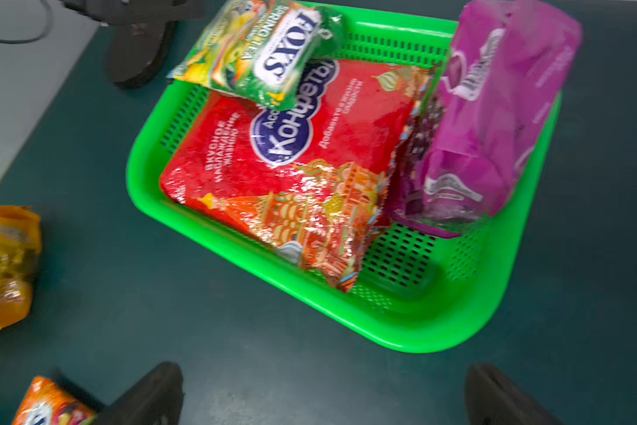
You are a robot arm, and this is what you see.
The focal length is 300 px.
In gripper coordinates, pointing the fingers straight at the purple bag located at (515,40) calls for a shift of 12.0 cm right and 9.5 cm up.
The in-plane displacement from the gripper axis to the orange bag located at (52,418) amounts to 29.8 cm left and 25.2 cm down.
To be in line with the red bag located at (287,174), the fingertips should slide 3.0 cm left.
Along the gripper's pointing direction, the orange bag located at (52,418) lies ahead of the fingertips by 13.6 cm.
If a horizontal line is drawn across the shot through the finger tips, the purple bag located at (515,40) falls above it.
